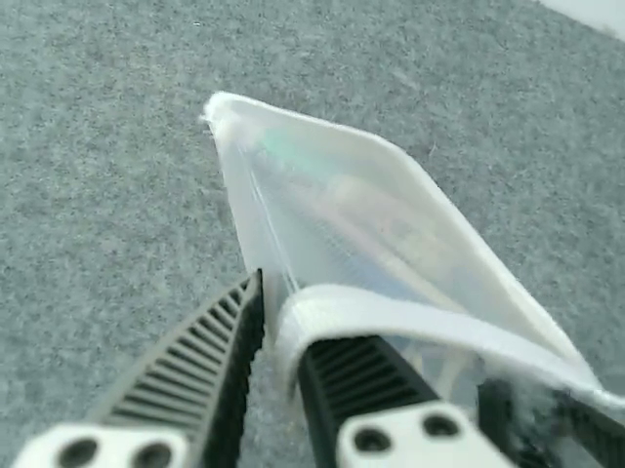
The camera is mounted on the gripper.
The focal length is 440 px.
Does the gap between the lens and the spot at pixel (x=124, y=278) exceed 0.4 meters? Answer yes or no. no
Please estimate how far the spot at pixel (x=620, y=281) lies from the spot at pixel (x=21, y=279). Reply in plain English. It's about 0.361 meters.
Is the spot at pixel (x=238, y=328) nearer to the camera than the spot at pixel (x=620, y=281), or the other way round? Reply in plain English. I'd say the spot at pixel (x=238, y=328).
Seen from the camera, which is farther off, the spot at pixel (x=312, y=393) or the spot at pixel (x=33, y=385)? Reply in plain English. I think the spot at pixel (x=33, y=385).
